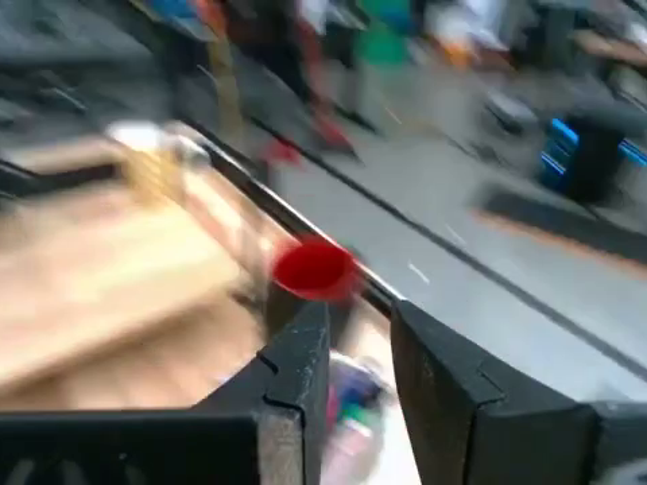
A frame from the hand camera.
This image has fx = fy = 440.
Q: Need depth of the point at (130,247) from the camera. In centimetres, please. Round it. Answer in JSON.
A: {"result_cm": 51}
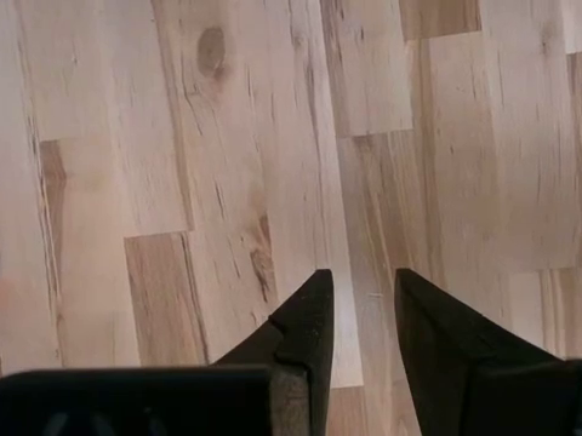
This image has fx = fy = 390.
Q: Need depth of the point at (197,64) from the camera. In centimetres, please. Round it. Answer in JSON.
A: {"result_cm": 23}
